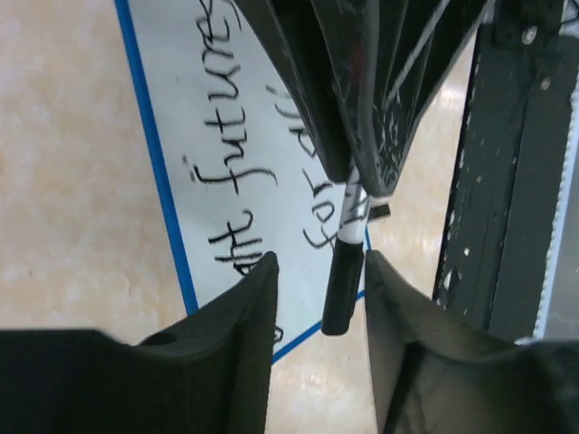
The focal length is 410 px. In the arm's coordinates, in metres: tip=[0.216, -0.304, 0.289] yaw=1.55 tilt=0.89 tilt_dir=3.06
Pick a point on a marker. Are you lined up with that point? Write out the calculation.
Marker: pixel (347, 254)
Spot straight below the gripper: (305, 237)
Gap right in the image ~ 0.010 m
Gap up in the image ~ 0.002 m
Image right, in the arm's axes = (cos(yaw), sin(yaw)) = (cos(1.55), sin(1.55)) = (0.021, 1.000)
Image up, in the arm's axes = (-sin(yaw), cos(yaw)) = (-1.000, 0.021)
Move = gap right * image right + gap up * image up = 0.010 * (0.021, 1.000) + 0.002 * (-1.000, 0.021) = (-0.002, 0.010) m
New position = tip + move = (0.216, -0.304) + (-0.002, 0.010) = (0.214, -0.294) m
Distance to move = sqrt((-0.002)**2 + 0.010**2) = 0.010 m
Lined up (within 0.02 m)? 0.010 < 0.02, so yes
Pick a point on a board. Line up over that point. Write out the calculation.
Board: pixel (249, 196)
Spot straight below the gripper: (305, 237)
Gap right in the image ~ -0.039 m
Gap up in the image ~ 0.028 m
Image right, in the arm's axes = (cos(yaw), sin(yaw)) = (cos(1.55), sin(1.55)) = (0.021, 1.000)
Image up, in the arm's axes = (-sin(yaw), cos(yaw)) = (-1.000, 0.021)
Move = gap right * image right + gap up * image up = -0.039 * (0.021, 1.000) + 0.028 * (-1.000, 0.021) = (-0.029, -0.038) m
New position = tip + move = (0.216, -0.304) + (-0.029, -0.038) = (0.187, -0.342) m
Distance to move = sqrt((-0.029)**2 + (-0.038)**2) = 0.048 m
Already lined up (within 0.02 m)? 0.048 >= 0.02, so no
